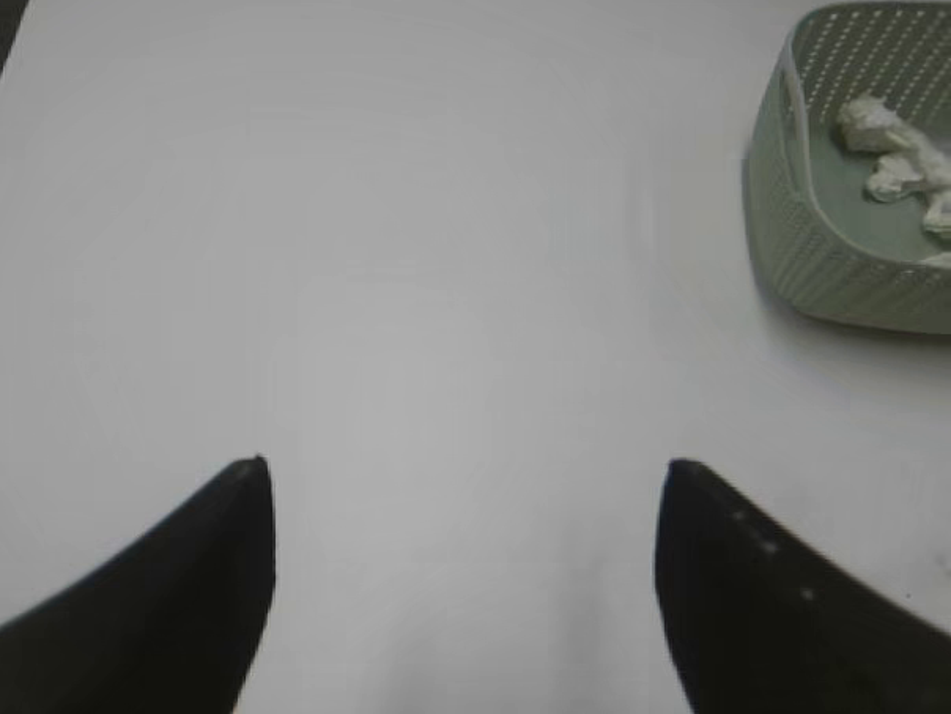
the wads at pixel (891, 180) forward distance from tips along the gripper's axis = 342 mm
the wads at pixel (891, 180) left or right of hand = right
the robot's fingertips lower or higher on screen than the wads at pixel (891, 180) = lower
